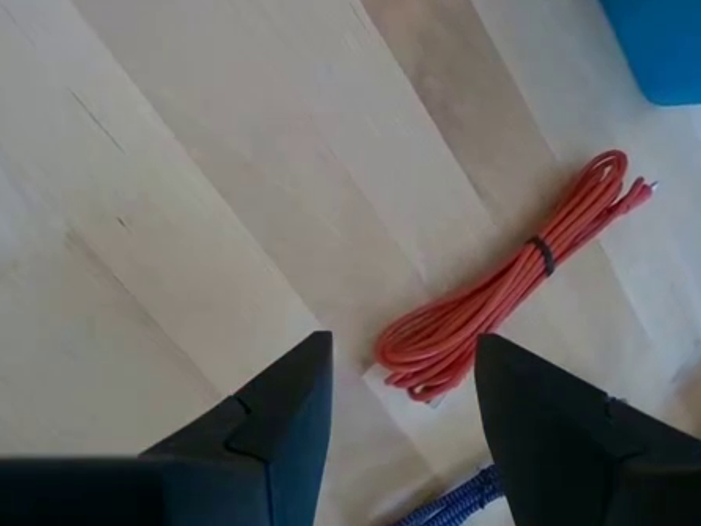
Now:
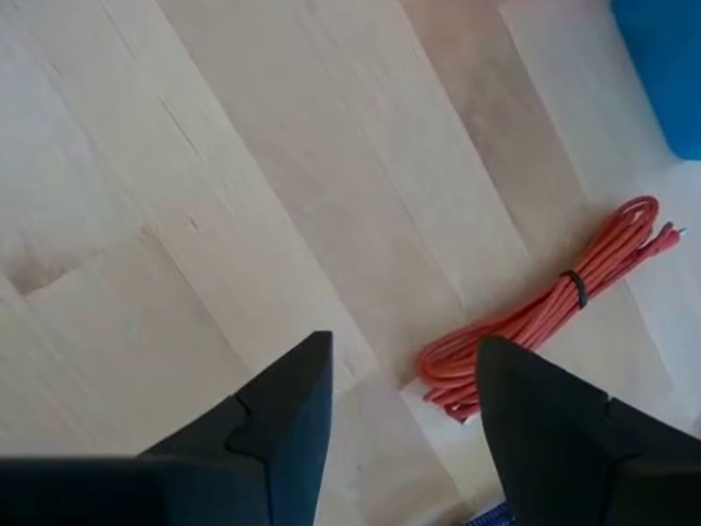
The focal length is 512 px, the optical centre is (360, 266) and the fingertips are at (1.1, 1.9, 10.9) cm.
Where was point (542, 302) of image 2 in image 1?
[506, 273]
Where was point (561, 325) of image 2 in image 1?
[526, 296]
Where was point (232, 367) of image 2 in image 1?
[183, 368]
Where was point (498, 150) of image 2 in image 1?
[454, 112]
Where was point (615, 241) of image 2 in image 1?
[584, 200]
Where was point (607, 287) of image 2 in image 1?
[575, 250]
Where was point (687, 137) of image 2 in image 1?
[661, 82]
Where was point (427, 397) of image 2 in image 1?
[389, 380]
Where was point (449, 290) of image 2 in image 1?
[409, 267]
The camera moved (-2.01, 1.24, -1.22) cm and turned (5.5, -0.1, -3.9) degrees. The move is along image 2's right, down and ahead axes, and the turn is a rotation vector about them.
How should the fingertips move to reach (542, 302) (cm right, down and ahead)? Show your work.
Same point in image 1: (506, 273)
Lens distortion: small
With the camera's turn undone = (506, 273) rotated by (-5.5, 0.1, 3.9) degrees = (505, 332)
Shift in x = 505 - 542 = -37 px
Pixels from centre = 505 - 360 = 145 px
Depth = (focal length * move right - pixels from centre * move ahead) / shift = (512 * (-2.01) - 145 * (-1.22)) / (-37) = (-1029.12 - (-176.9)) / (-37) = -852.22 / (-37) = 23.0 cm
Right of the camera = (x - centre x) * depth / focal length = (542 - 360) * 23.0 / 512 = 8.2 cm
Down from the camera = (y - centre y) * depth / focal length = (302 - 266) * 23.0 / 512 = 1.6 cm
From the fingertips = (right, down, depth) - fingertips = (8.2, 1.6, 23.0) - (1.1, 1.9, 10.9) = (7.1, -0.3, 12.1) cm
Between the fingers? no
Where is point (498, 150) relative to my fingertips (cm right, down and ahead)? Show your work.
Same point in image 1: (454, 112)
Lens distortion: small
With the camera's turn undone = (454, 112) rotated by (-5.5, 0.1, 3.9) degrees = (461, 171)
Shift in x = 461 - 498 = -37 px
Pixels from centre = 461 - 360 = 101 px
Depth = (focal length * move right - pixels from centre * move ahead) / shift = (512 * (-2.01) - 101 * (-1.22)) / (-37) = (-1029.12 - (-123.22)) / (-37) = -905.9 / (-37) = 24.5 cm
Right of the camera = (x - centre x) * depth / focal length = (498 - 360) * 24.5 / 512 = 6.6 cm
Down from the camera = (y - centre y) * depth / focal length = (150 - 266) * 24.5 / 512 = -5.6 cm
From the fingertips = (right, down, depth) - fingertips = (6.6, -5.6, 24.5) - (1.1, 1.9, 10.9) = (5.5, -7.5, 13.6) cm
Between the fingers? no
